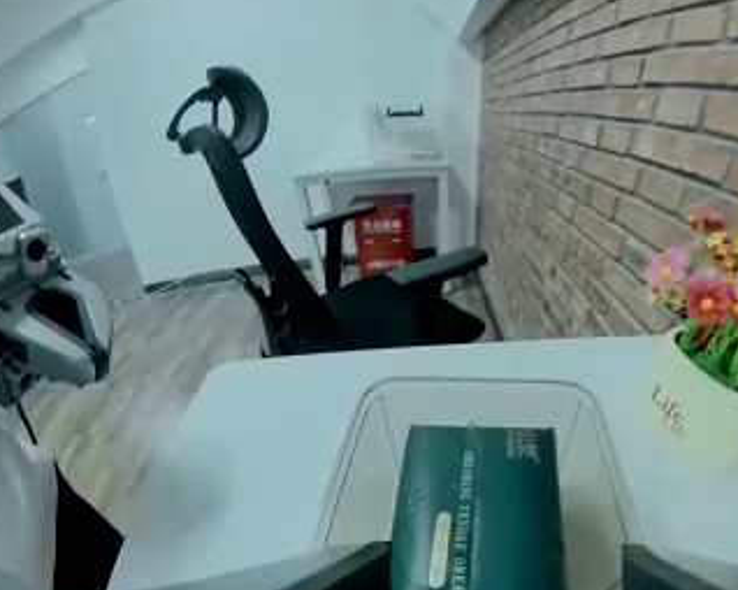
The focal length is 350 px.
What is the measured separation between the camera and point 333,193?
7.399 feet

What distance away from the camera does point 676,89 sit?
13.51 inches

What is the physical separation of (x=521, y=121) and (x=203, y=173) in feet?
6.697

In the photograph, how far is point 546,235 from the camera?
88.6 cm

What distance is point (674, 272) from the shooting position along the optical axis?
0.545ft

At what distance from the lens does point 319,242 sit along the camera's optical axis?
2143 mm

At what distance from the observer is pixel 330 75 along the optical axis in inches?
80.76

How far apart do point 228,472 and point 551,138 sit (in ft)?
3.239

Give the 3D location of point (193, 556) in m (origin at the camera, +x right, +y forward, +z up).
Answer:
(-0.147, 0.224, -0.179)

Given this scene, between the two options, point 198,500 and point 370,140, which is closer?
point 198,500

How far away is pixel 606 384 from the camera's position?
0.915 ft

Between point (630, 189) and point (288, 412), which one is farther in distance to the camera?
point (630, 189)

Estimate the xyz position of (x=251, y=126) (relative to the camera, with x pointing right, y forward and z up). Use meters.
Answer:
(-0.215, 0.644, 0.295)

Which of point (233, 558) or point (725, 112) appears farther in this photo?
point (725, 112)

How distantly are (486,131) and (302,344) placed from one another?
1533mm

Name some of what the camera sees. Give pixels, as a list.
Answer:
- clear container [370, 428]

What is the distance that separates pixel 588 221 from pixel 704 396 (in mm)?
556

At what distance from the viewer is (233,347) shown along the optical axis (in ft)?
6.203
